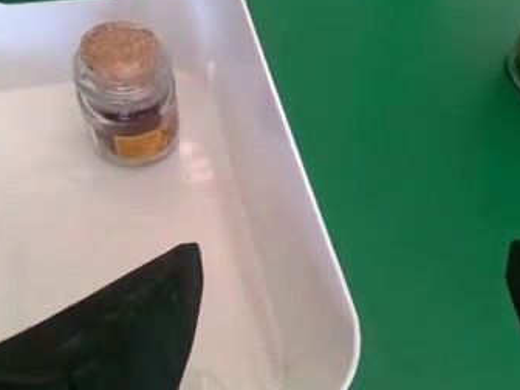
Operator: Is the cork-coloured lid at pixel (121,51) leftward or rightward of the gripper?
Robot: To line up with the cork-coloured lid at pixel (121,51), the gripper must shift left.
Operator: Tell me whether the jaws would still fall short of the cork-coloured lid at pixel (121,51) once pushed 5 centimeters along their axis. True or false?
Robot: True.
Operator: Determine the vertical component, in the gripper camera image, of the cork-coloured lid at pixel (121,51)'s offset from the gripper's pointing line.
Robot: The up/down offset of the cork-coloured lid at pixel (121,51) from the tool axis, in the gripper frame, is 3.4 centimeters up.
